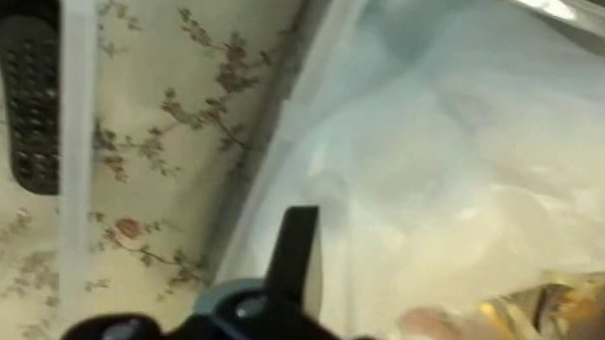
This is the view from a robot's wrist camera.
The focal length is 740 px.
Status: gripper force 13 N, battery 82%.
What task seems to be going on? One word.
Unclear
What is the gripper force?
The gripper force is 13 N.
nearer the camera? the black remote near [28, 84] or the spot at pixel [273, 302]
the spot at pixel [273, 302]
How far does the camera sit from the spot at pixel [4, 45]? Answer in meters.
0.557 m
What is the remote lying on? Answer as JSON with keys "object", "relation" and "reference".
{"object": "remote", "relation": "on", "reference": "floral-patterned surface"}
farther from camera: the spot at pixel [170, 105] or the spot near [481, 143]?
the spot at pixel [170, 105]
Is the spot at pixel [55, 101] more in the foreground than the spot at pixel [293, 138]? (yes/no)
no
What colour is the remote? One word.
Black
